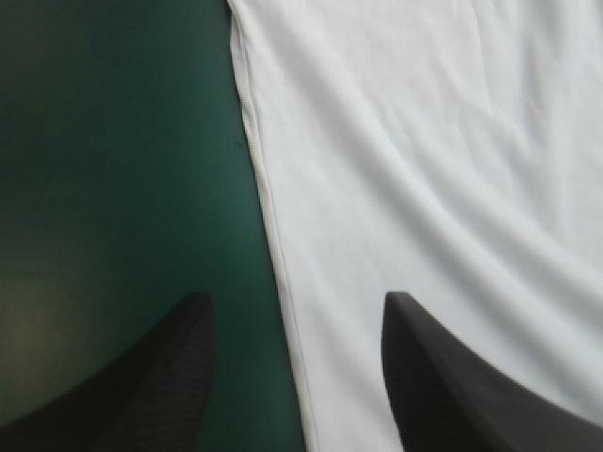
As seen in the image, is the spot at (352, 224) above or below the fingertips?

above

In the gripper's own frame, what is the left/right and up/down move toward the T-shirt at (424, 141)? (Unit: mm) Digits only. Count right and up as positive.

64, 17

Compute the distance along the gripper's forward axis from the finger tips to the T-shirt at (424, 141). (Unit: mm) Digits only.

131

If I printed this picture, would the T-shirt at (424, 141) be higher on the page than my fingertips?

yes

